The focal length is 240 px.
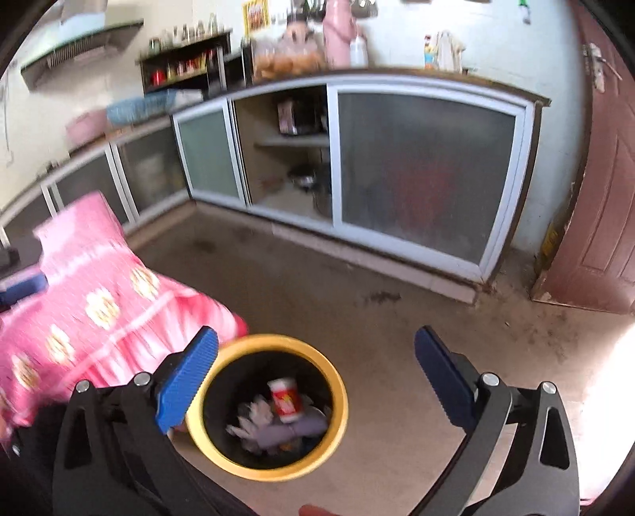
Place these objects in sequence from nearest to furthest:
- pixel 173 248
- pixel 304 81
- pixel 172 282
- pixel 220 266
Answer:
1. pixel 172 282
2. pixel 304 81
3. pixel 220 266
4. pixel 173 248

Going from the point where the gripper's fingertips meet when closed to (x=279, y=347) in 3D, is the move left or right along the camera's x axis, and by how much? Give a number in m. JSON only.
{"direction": "left", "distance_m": 0.073}

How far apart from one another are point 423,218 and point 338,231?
342mm

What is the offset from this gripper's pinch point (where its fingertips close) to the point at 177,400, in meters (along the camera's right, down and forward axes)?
(-0.053, 0.017, -0.061)

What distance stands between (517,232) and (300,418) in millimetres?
1323

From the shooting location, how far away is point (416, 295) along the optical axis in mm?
861

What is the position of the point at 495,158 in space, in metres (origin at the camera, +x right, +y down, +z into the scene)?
(0.482, -0.268, 0.493)

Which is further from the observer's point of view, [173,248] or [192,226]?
[192,226]

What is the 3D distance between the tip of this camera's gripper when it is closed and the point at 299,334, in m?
0.68

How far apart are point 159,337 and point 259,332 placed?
1.743 ft

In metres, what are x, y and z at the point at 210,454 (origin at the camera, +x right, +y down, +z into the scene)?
(-0.165, 0.302, 0.257)

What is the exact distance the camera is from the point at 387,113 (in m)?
0.61

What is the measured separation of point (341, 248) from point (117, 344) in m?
0.89

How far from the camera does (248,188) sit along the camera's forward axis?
117.4 cm

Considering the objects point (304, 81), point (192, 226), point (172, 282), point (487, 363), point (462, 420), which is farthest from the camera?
point (192, 226)

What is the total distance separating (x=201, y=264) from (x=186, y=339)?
0.85 meters

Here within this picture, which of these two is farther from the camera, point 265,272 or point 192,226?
point 192,226

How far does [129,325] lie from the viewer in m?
0.24

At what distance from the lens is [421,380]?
59.9cm

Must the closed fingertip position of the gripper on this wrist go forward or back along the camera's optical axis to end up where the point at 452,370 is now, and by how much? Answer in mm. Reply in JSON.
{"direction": "back", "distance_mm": 53}

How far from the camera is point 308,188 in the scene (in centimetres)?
128.9

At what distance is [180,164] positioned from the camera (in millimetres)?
1393

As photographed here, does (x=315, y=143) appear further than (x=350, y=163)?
Yes

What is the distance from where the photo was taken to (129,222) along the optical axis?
1219 mm

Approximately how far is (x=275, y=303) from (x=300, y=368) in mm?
462

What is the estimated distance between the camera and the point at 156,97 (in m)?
1.00

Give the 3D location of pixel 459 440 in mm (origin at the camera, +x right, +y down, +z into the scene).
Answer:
(377, 486, 428)
